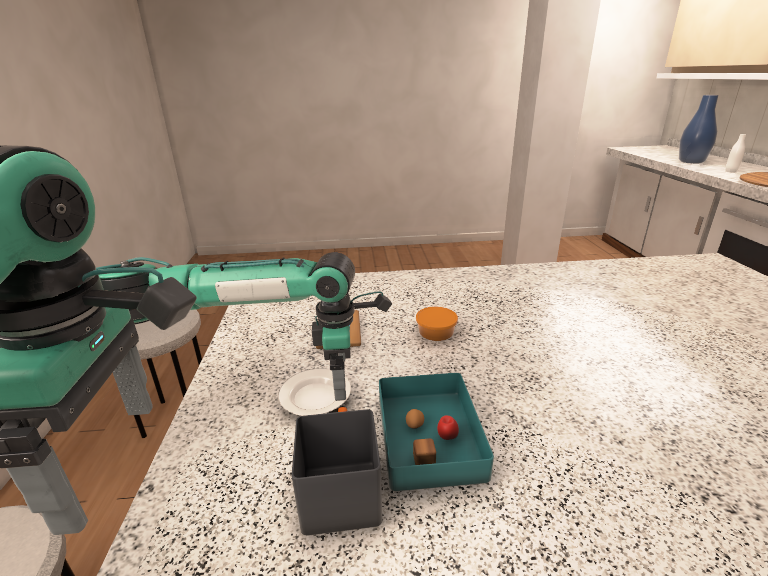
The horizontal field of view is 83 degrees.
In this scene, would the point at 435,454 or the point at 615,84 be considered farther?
the point at 615,84

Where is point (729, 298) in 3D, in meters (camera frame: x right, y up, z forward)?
(1.073, -0.033, 1.339)

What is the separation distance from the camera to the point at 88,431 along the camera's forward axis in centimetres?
226.1

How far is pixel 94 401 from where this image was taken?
2.472m

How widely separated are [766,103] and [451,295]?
361.6cm

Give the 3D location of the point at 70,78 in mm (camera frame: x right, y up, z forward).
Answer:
(-1902, 1271, 2617)

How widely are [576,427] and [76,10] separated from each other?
3.596 m

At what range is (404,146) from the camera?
424.3cm

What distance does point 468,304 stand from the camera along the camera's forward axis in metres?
1.339

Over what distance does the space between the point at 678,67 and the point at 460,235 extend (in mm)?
2368

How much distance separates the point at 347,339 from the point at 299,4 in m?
3.885

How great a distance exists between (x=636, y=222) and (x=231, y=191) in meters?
3.909

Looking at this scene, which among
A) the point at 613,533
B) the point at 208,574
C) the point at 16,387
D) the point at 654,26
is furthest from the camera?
the point at 654,26

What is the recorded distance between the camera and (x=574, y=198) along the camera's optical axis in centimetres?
463.7

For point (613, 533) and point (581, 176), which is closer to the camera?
point (613, 533)

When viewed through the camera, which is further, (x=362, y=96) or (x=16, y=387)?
(x=362, y=96)

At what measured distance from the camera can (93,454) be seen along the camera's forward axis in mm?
2121

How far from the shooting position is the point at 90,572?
5.290ft

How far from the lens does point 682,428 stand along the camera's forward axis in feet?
2.825

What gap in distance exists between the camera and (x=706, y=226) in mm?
3276

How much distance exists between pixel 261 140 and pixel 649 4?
374.5 cm

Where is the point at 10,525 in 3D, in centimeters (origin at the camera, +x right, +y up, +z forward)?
(-98.5, -62.7, 113.8)

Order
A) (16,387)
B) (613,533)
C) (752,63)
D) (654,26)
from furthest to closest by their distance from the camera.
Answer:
(654,26), (752,63), (613,533), (16,387)
